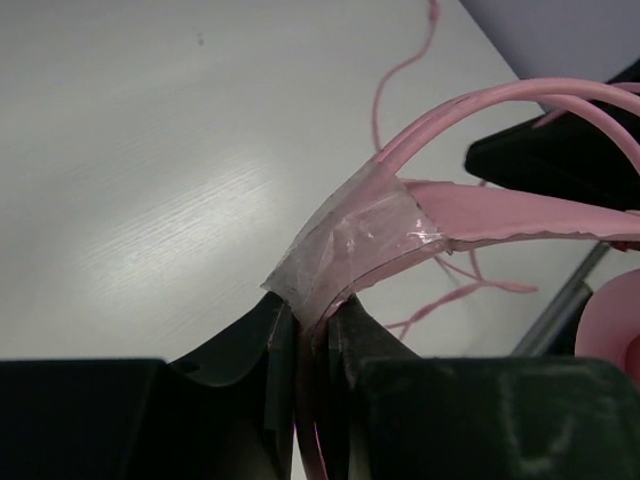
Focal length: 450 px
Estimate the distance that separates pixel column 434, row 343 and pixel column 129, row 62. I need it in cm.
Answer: ~44.3 centimetres
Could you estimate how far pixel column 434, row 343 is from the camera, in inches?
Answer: Somewhere near 19.6 inches.
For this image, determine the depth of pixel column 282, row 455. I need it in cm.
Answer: Somewhere near 9.2 centimetres.
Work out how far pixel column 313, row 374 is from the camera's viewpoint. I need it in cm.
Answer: Roughly 11.0 centimetres.
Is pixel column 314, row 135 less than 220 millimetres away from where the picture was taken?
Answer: Nope
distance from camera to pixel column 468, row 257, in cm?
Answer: Looks like 55.5 centimetres.
